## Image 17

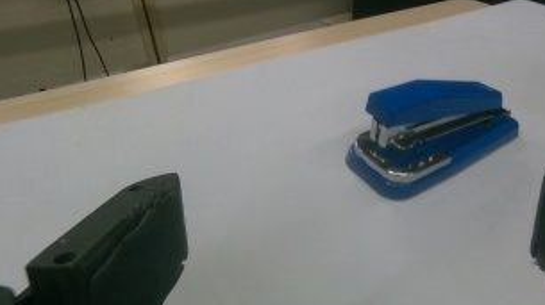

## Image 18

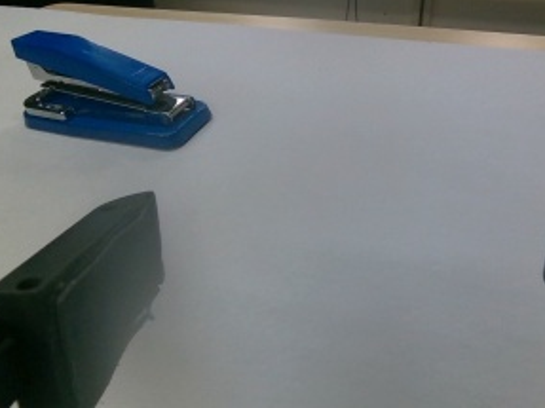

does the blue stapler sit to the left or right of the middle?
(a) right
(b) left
b
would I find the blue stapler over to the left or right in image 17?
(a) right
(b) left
a
